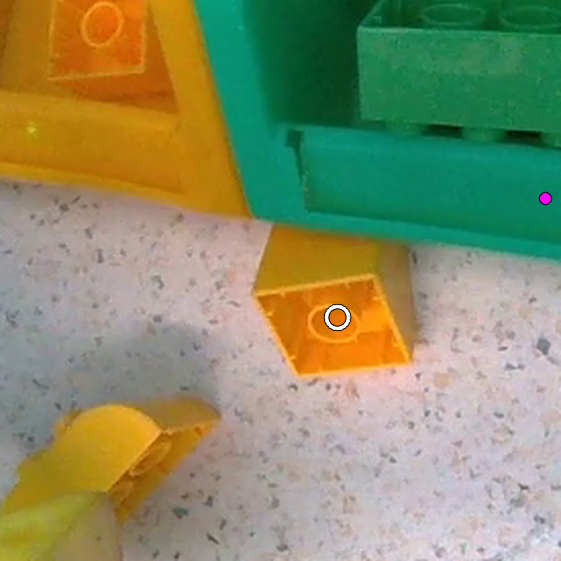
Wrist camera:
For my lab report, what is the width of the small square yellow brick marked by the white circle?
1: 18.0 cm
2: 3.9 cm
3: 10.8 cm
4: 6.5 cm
2
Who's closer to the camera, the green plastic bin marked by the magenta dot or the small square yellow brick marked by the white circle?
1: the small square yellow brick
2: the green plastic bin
2
